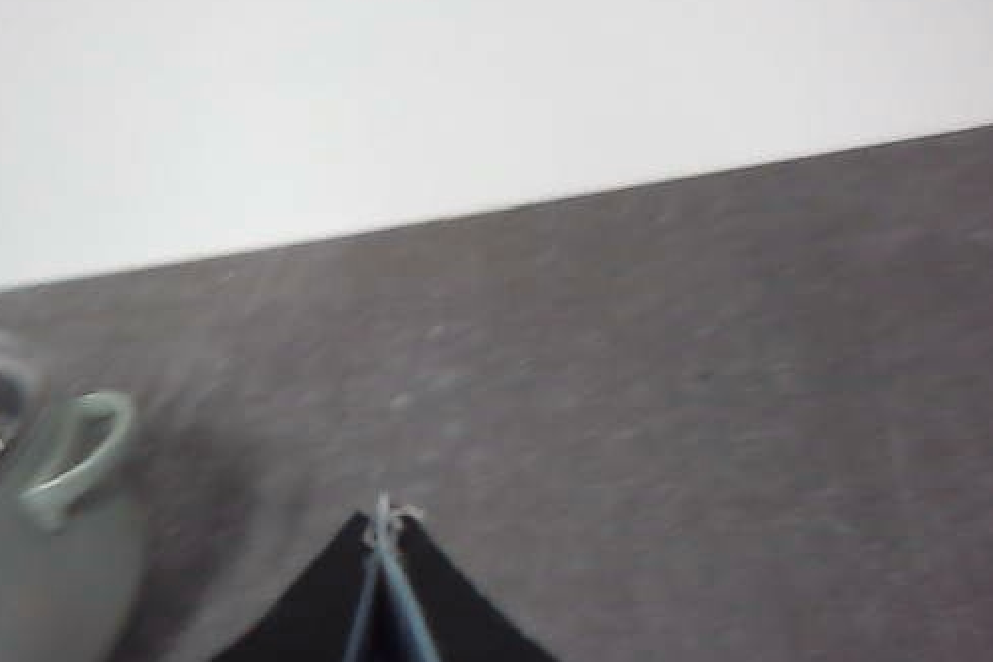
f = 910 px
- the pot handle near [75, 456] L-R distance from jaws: 141 mm to the left
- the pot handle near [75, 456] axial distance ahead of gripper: 251 mm
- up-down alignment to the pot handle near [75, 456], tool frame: 119 mm down
